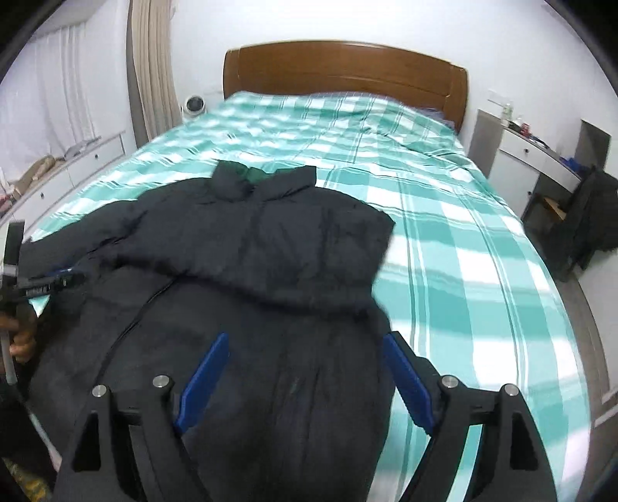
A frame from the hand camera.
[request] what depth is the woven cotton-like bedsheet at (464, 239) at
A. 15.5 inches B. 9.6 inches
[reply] A.
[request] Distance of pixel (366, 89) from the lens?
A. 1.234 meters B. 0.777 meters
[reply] A.
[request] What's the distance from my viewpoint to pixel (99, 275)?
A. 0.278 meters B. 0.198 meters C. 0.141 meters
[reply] A.
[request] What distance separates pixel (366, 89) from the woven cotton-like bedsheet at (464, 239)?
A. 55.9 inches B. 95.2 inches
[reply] A.
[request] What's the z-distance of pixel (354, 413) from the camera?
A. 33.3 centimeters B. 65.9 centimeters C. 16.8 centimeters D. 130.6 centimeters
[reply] C.
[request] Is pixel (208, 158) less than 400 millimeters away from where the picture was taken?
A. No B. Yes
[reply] A.
